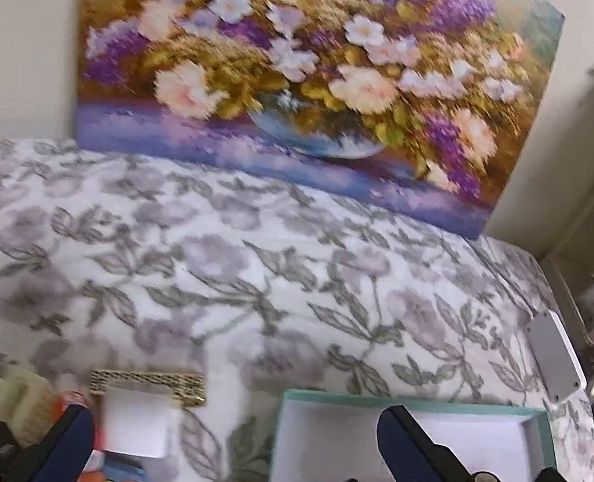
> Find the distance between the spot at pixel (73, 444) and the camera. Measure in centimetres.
7.1 centimetres, roughly.
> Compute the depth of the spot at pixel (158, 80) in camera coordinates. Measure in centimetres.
About 37.1 centimetres from the camera.
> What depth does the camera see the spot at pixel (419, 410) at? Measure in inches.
Approximately 9.5 inches.
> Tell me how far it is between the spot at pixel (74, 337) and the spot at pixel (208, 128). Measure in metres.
It comes to 0.291 metres.
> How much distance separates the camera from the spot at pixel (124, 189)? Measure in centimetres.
About 36.1 centimetres from the camera.
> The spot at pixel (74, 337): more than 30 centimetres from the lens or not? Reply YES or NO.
NO
